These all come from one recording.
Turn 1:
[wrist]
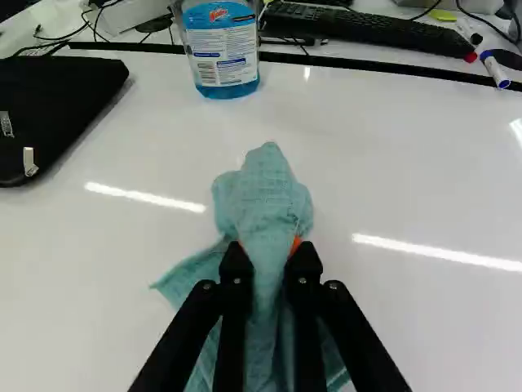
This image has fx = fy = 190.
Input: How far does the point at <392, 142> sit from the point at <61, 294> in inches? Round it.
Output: 17 in
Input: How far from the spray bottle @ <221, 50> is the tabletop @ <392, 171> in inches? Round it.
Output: 11 in
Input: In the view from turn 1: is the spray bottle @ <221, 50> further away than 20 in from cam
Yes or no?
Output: no
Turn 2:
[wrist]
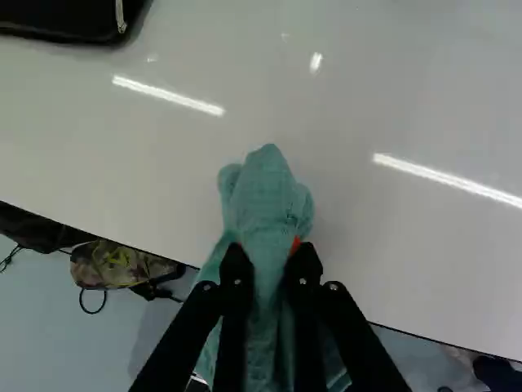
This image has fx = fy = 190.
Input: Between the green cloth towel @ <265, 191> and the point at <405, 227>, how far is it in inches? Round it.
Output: 7 in
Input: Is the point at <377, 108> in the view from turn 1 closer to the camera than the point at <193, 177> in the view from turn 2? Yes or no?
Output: no
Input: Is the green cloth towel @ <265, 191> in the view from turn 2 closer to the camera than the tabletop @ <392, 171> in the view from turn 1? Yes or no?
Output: yes
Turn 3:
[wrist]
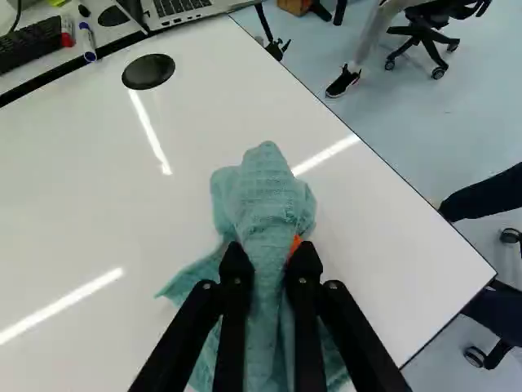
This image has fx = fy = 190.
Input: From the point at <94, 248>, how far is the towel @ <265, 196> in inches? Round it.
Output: 8 in
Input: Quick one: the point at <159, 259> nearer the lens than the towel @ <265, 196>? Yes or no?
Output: no
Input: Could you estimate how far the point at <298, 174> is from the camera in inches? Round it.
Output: 10 in
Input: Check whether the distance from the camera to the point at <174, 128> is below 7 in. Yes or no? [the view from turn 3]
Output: no
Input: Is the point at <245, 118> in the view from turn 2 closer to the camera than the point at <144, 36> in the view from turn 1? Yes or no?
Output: yes
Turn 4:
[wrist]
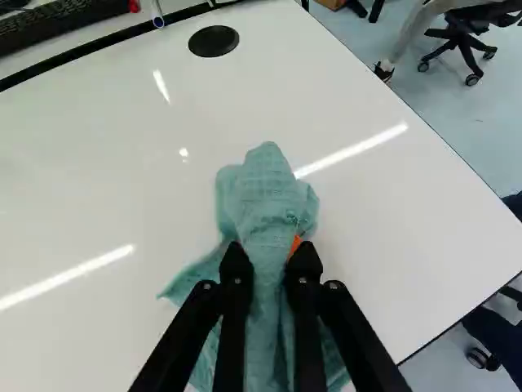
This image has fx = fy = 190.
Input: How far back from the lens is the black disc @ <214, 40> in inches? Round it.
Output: 13 in
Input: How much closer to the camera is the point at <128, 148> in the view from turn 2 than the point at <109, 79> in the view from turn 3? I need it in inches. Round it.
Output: 3 in
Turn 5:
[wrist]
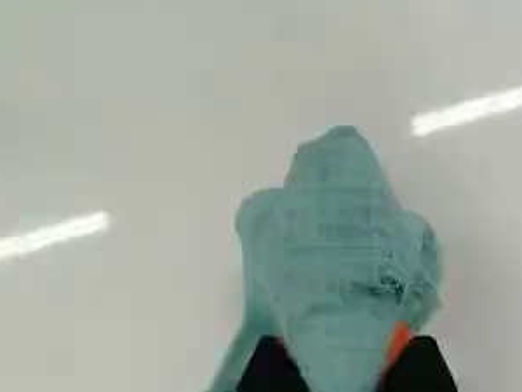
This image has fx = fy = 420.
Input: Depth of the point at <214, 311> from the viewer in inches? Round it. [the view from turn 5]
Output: 12 in
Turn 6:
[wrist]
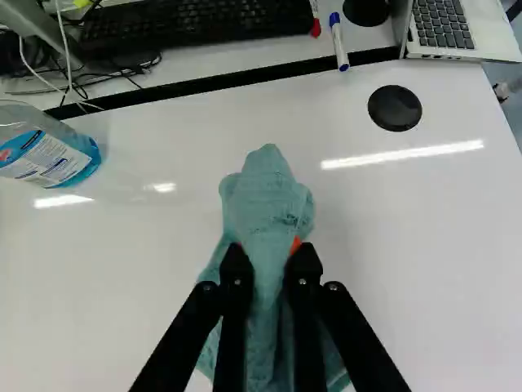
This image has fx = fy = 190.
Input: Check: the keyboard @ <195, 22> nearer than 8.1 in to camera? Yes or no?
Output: no
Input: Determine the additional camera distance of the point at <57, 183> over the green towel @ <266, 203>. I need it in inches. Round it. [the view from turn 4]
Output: 4 in
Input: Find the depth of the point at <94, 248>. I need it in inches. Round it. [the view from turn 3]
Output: 8 in
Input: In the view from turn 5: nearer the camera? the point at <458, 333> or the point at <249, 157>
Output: the point at <458, 333>
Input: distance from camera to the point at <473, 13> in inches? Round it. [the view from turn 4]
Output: 41 in
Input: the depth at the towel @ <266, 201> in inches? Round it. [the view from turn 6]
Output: 6 in
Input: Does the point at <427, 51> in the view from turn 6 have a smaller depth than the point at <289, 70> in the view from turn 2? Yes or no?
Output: no
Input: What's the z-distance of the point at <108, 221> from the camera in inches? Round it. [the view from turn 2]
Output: 9 in
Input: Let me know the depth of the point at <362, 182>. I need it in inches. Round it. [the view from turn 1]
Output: 10 in
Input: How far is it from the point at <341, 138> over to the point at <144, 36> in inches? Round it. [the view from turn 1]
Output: 20 in
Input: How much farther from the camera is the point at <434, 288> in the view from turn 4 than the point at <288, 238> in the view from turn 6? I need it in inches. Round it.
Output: 2 in
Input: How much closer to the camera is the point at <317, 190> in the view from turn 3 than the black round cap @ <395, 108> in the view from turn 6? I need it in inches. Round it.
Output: 4 in
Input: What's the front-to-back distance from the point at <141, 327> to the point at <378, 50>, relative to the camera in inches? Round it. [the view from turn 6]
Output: 3 in
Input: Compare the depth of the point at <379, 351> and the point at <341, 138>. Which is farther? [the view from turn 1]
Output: the point at <341, 138>
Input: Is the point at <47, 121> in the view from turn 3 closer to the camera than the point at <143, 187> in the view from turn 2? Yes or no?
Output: no
